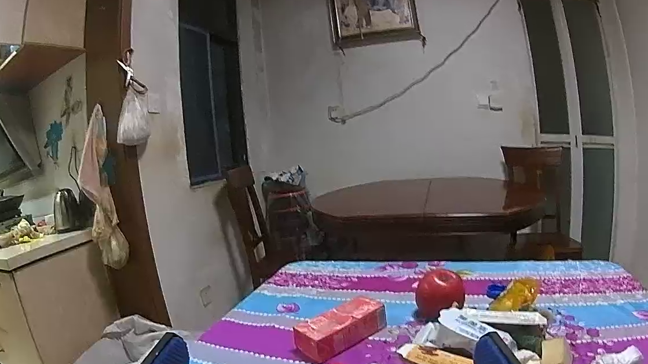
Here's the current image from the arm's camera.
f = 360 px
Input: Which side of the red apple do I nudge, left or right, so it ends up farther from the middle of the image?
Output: left
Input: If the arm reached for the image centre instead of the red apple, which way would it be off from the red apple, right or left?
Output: left
